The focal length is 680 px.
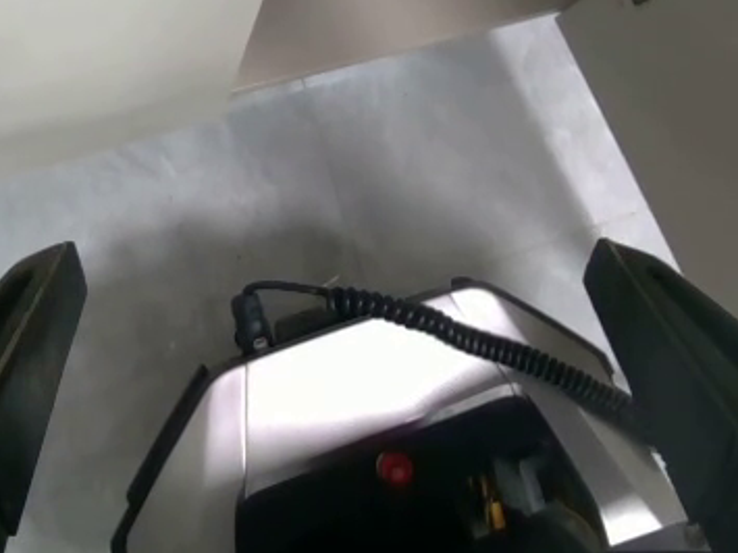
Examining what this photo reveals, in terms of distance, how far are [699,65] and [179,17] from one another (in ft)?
1.60

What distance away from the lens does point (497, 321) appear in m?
0.57

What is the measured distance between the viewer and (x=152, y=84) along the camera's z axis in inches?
17.73

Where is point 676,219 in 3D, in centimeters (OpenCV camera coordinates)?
(32.5, -6.0, 76.2)

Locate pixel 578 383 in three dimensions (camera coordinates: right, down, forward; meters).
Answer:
(0.175, 0.091, 0.590)

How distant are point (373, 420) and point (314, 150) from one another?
342 millimetres

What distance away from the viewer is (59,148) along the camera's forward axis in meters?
0.50

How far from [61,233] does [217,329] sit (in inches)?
7.52

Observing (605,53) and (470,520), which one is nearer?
(470,520)

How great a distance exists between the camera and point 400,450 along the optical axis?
1.788ft

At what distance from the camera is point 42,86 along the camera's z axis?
369 mm

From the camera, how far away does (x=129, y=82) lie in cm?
42.6

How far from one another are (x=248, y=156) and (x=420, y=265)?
23.6cm

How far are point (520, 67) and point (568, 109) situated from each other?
3.25 inches

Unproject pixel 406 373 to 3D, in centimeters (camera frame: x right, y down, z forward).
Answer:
(2.8, 7.8, 54.7)

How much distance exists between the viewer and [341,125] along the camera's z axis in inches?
30.29

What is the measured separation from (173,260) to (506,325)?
0.35 metres

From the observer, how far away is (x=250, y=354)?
516mm

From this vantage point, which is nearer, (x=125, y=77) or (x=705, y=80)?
(x=125, y=77)

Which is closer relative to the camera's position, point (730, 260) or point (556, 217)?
point (730, 260)

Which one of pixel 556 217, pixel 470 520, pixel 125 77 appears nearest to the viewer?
pixel 125 77

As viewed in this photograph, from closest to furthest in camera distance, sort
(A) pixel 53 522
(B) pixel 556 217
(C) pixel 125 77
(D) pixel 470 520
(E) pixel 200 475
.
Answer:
(C) pixel 125 77
(E) pixel 200 475
(D) pixel 470 520
(A) pixel 53 522
(B) pixel 556 217

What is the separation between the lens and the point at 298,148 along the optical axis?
0.75 m
